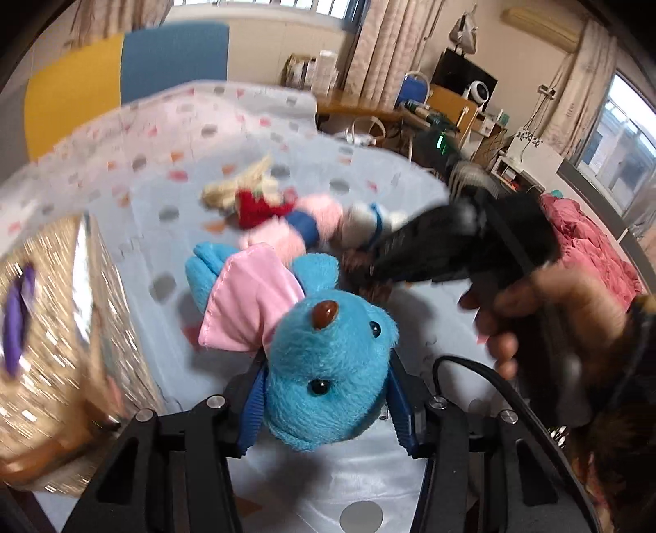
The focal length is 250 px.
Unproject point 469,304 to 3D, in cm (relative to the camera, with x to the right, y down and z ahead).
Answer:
(9.4, 1.1, 14.5)

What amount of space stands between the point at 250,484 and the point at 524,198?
0.782 ft

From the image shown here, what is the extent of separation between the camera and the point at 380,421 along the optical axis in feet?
0.573

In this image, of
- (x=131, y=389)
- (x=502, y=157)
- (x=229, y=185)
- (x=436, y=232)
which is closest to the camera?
(x=131, y=389)

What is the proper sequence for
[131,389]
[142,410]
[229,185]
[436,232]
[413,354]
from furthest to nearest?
[229,185] → [413,354] → [436,232] → [131,389] → [142,410]

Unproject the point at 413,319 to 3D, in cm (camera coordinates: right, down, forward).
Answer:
(8.9, 3.3, 24.5)

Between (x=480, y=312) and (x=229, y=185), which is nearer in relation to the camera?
(x=480, y=312)

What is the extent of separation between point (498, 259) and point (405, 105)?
5.381 feet

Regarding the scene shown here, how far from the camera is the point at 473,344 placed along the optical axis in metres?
0.239

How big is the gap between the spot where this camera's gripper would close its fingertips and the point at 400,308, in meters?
0.143

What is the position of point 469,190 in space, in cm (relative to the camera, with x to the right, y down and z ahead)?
(8.4, -5.6, 12.2)

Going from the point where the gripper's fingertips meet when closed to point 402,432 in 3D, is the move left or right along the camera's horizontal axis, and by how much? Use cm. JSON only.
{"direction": "right", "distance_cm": 2.7}

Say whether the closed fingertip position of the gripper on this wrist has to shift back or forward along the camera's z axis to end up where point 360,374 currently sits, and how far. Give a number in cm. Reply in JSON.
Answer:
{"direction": "back", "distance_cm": 3.7}

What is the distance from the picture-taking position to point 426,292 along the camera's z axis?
0.273 metres

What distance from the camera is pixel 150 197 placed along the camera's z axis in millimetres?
276

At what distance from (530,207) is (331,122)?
3.187 feet

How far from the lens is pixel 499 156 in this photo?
1.715 meters

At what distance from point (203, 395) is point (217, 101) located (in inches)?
25.93

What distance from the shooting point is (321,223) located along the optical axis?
261 mm

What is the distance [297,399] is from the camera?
92 mm

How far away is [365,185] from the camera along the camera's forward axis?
39.6 cm

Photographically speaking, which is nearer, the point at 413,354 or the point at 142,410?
the point at 142,410

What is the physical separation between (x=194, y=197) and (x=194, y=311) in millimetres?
179

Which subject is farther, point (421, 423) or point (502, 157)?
point (502, 157)

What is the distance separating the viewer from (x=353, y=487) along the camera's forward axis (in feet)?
0.450

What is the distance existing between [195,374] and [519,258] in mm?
225

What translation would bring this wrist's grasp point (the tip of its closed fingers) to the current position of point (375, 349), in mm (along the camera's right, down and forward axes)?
(20, -9, -31)
